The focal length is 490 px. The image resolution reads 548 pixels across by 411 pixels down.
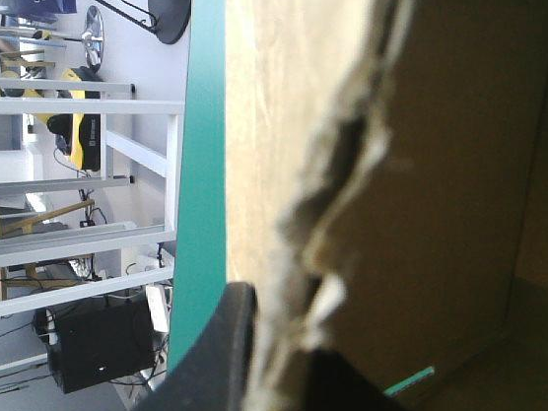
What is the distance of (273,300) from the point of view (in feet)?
0.332

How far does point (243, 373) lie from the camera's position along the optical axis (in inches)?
3.16

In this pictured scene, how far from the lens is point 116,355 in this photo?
3.311 m

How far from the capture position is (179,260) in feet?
1.785

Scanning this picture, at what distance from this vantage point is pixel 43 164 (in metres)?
4.884

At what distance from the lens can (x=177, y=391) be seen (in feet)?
0.239

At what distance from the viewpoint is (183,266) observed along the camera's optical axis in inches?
21.21

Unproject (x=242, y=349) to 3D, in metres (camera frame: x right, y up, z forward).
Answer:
(-0.005, -0.025, 0.086)

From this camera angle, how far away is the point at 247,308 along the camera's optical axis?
100mm

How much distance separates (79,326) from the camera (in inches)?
125.38

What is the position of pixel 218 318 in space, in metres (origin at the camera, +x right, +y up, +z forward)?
(-0.011, -0.022, 0.096)

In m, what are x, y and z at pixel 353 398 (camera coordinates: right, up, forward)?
(0.011, -0.027, 0.070)
